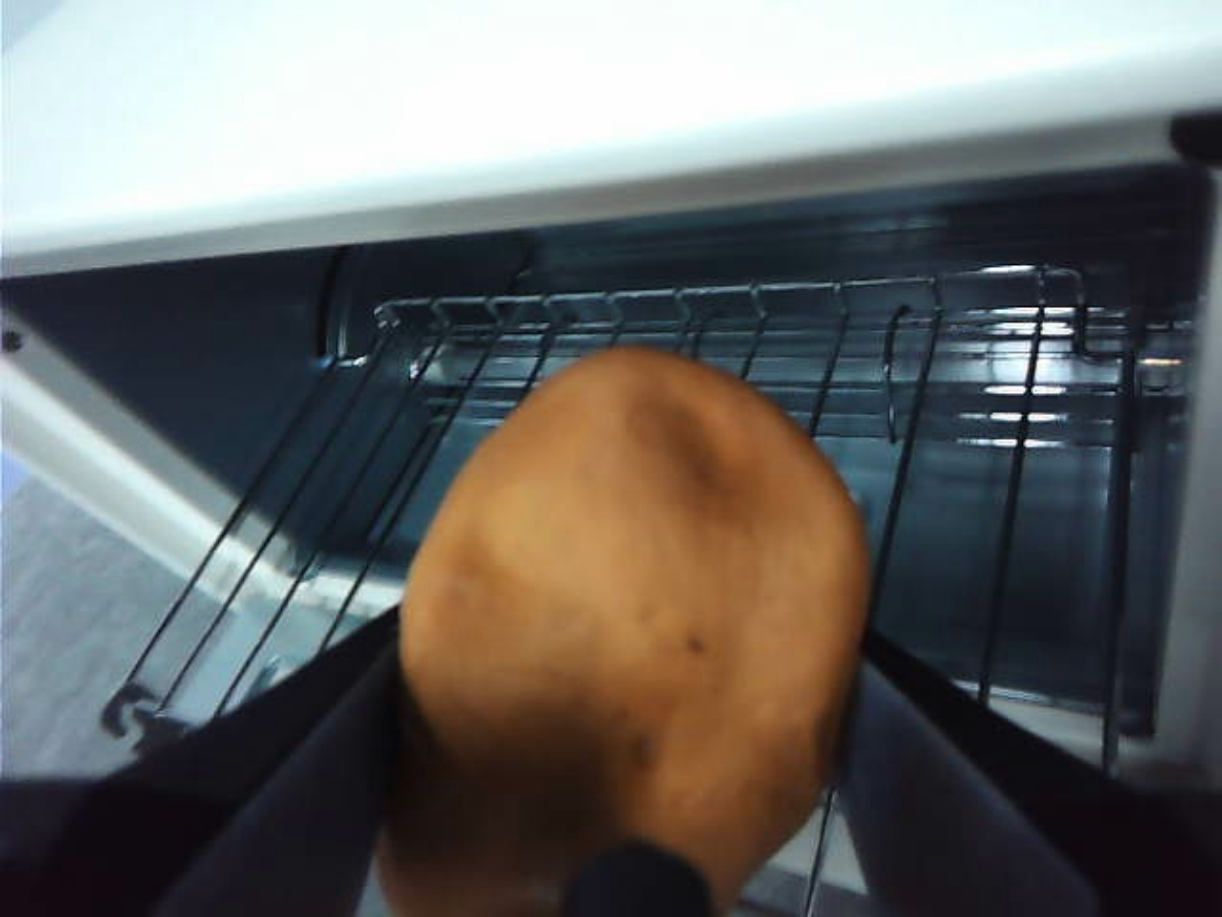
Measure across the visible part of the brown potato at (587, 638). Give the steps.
True size ≈ 5.3 cm
Edge pixels: (402, 620), (857, 665)
Size in the image = √((857 − 402)² + (665 − 620)²) = 457 px
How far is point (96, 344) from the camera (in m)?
0.241
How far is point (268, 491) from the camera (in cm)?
28.8
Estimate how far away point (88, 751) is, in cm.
32.9
